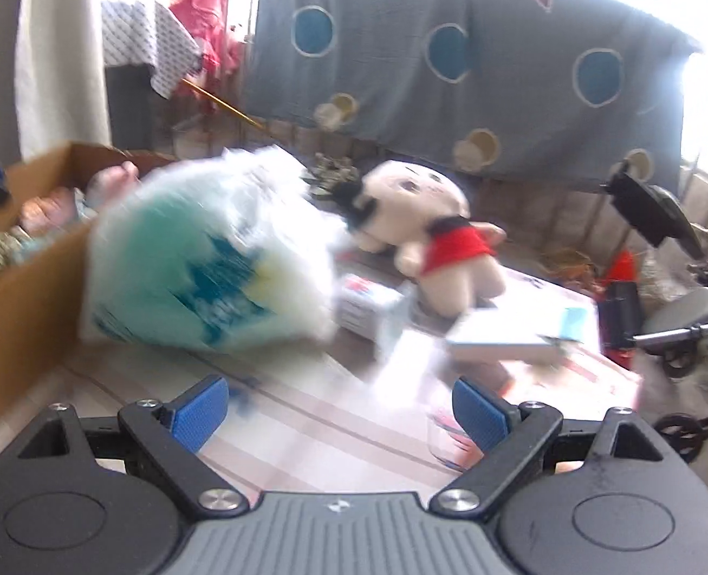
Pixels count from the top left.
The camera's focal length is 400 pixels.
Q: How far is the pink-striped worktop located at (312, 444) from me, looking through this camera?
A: 30.6 centimetres.
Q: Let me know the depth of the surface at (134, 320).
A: 29.5 centimetres.
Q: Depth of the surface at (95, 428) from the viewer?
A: 7.5 centimetres.
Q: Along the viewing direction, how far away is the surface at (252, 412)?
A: 31.9 centimetres.
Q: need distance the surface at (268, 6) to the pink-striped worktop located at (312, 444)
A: 173.9 centimetres.
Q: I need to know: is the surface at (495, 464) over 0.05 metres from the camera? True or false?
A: True.
